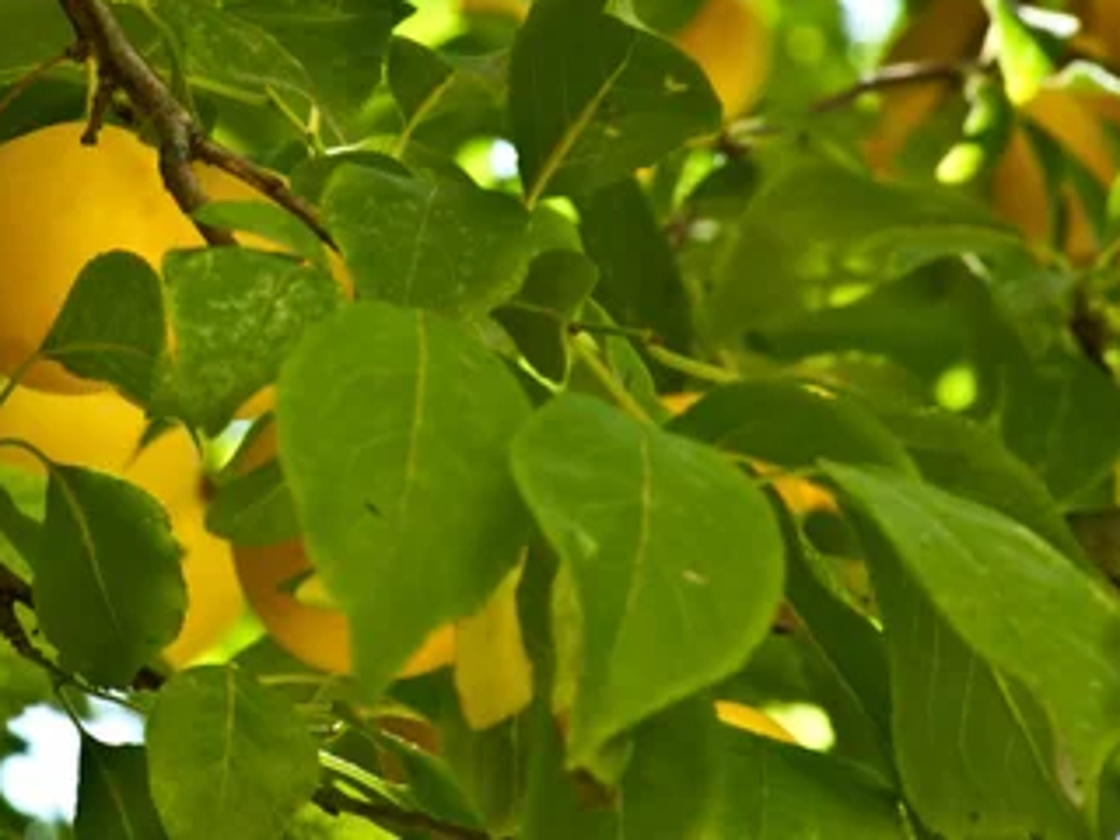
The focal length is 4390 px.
Input: Can you estimate how far the green leaf located at (400, 474) is from the spot at pixel (813, 439)?
Output: 6.7 cm
Input: what is distance of the spot at pixel (71, 502) to the camera
Output: 57.0 cm
Input: From the spot at pixel (71, 502), how far is the spot at pixel (351, 551)?
Output: 11.4 cm
Input: How far does the camera sit from the green leaf located at (400, 474)?
Output: 46.9 cm
Input: Give the depth of the spot at pixel (1030, 600) relative to the camera.
Output: 46.9 cm
Input: If I'm looking through this camera, how far away is the spot at pixel (813, 439)?
Output: 51.2 cm
Input: distance from camera to the spot at pixel (351, 551)?
Output: 46.1 cm
